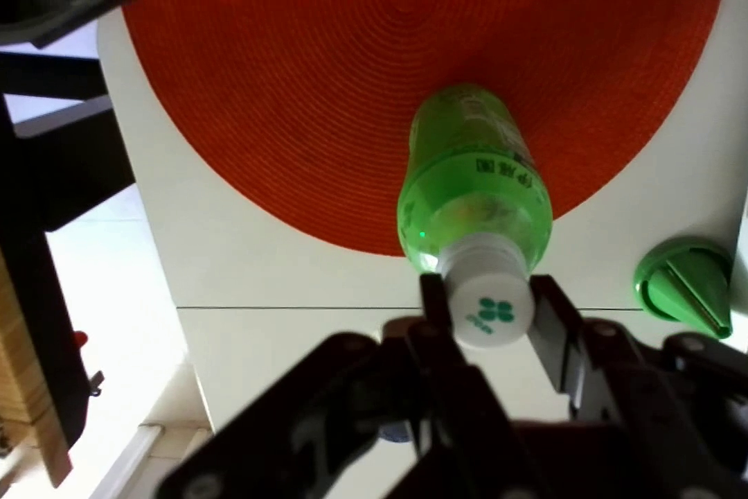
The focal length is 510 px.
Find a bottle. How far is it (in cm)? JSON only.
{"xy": [472, 202], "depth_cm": 19.8}
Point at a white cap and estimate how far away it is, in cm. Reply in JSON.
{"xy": [482, 265], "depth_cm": 16.7}
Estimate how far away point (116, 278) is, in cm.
139.3
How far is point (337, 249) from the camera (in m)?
0.40
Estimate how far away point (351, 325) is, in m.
0.44
